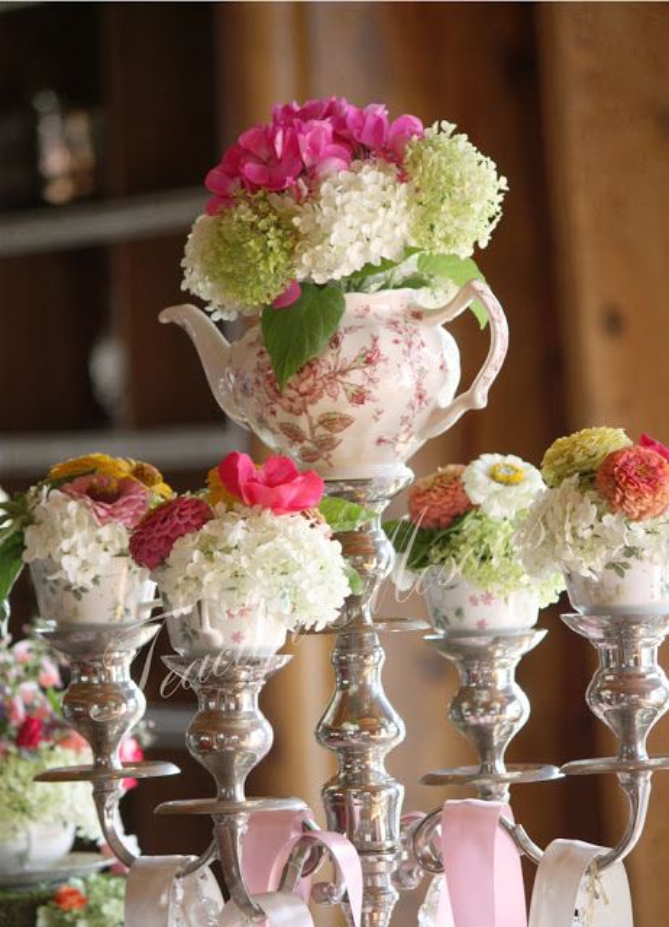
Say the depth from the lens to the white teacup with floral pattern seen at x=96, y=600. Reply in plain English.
The photo places the white teacup with floral pattern seen at x=96, y=600 at a depth of 1.74 meters.
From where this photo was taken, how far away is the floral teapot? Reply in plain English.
The estimated depth of the floral teapot from the camera is 1.72 meters.
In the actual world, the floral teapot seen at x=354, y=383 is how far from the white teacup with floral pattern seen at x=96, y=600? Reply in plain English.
The vector from the floral teapot seen at x=354, y=383 to the white teacup with floral pattern seen at x=96, y=600 has a length of 0.23 meters.
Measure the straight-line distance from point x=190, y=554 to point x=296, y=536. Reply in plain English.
In the real scene, point x=190, y=554 and point x=296, y=536 are separated by 0.07 meters, point to point.
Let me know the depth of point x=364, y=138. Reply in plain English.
From the lens, point x=364, y=138 is about 1.71 meters away.
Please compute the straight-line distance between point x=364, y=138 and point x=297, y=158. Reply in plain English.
The 3D distance between point x=364, y=138 and point x=297, y=158 comes to 0.05 meters.
